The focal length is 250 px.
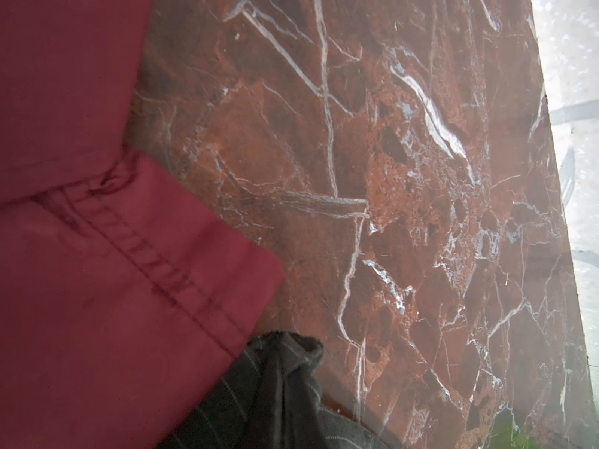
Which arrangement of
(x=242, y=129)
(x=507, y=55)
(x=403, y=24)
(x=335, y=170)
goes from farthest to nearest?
(x=507, y=55)
(x=403, y=24)
(x=335, y=170)
(x=242, y=129)

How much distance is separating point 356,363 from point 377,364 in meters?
0.020

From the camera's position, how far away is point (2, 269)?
5.8cm

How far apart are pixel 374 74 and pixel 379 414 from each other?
20.5 cm

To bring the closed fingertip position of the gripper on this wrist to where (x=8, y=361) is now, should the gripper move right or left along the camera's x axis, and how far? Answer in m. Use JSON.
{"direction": "left", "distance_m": 0.065}

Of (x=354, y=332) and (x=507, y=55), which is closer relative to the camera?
(x=354, y=332)

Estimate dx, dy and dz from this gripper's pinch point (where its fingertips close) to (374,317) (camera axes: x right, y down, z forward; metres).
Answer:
(0.054, 0.006, 0.072)

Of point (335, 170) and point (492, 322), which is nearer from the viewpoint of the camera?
point (335, 170)

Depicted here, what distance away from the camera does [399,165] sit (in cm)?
16.9

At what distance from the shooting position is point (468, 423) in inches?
9.62

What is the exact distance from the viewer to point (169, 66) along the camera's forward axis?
0.094m

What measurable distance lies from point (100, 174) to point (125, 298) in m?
0.036

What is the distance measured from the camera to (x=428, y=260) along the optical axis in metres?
0.193

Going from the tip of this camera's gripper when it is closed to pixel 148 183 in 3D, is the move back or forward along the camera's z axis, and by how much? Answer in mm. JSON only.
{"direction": "back", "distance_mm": 18}

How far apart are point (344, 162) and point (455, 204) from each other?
11.8 cm

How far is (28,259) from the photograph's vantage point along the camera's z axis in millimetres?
61

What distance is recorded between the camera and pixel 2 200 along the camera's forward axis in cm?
5.8

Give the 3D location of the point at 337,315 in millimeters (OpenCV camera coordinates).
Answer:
(21, 50, 149)

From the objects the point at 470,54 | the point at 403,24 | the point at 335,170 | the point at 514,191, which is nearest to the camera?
the point at 335,170

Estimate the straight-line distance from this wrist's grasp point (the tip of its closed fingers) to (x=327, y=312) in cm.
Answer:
5.5

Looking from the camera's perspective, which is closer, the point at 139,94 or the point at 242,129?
the point at 139,94

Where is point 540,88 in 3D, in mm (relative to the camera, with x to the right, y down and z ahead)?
(249, -132, 277)

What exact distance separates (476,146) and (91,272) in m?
0.263

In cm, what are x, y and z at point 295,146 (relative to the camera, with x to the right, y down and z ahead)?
(-0.2, -3.7, 12.7)

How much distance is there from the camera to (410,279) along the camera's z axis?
183mm

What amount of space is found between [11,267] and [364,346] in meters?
0.165

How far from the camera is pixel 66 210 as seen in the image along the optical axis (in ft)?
0.216
